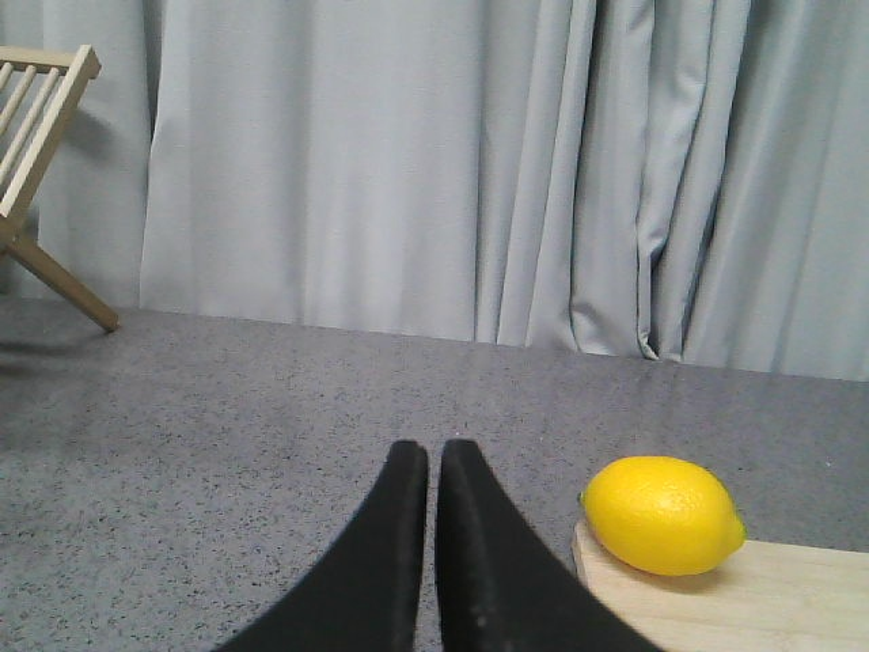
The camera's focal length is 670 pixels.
The lemon, left of the hand or right of it?
=> Going by the photo, right.
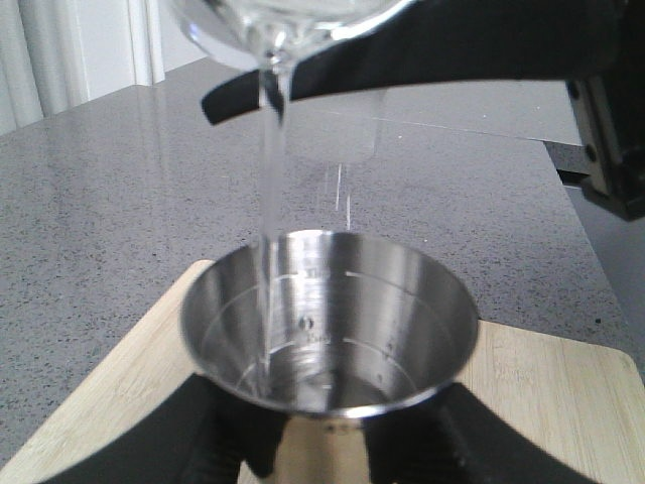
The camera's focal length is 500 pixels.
The wooden board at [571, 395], left of the hand or right of it?
=> Going by the photo, right.
